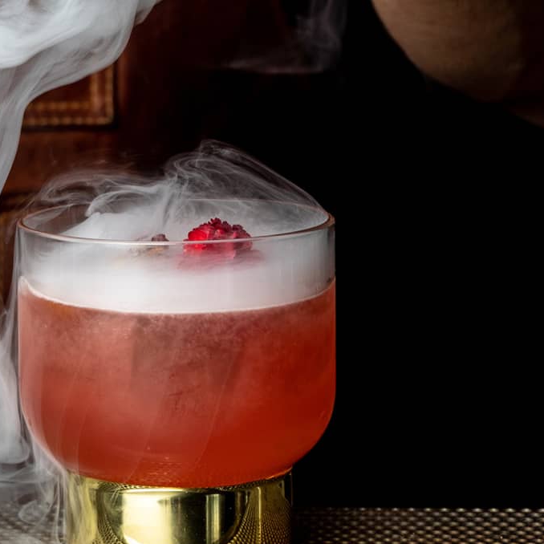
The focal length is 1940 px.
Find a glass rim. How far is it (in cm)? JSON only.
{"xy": [172, 243], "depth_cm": 50.7}
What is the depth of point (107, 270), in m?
0.518
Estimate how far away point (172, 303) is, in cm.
51.4
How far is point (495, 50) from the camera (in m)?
0.764
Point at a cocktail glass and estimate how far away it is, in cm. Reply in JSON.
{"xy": [176, 377], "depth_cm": 51.6}
